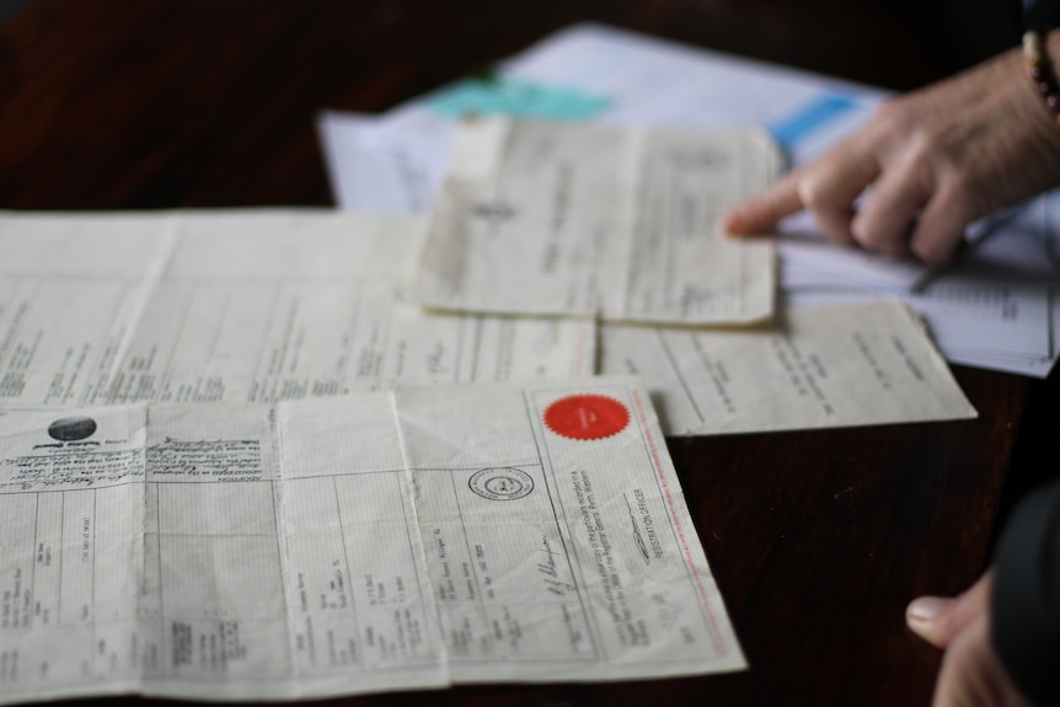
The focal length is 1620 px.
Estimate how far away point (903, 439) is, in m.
0.806
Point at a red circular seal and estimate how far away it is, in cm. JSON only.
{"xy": [587, 417], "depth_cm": 79.9}
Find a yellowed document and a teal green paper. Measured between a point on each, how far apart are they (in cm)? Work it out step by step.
Yellowed document: pixel (790, 371), depth: about 85.4 cm
Teal green paper: pixel (515, 101), depth: about 114.5 cm
Difference across the image: about 23.8 cm
Depth difference = 114.5 - 85.4 = 29.1 cm
Distance = sqrt(difference across the image^2 + depth difference^2) = sqrt(23.8^2 + 29.1^2) = 37.6 cm
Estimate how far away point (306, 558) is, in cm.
71.8
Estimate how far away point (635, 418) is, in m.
0.802
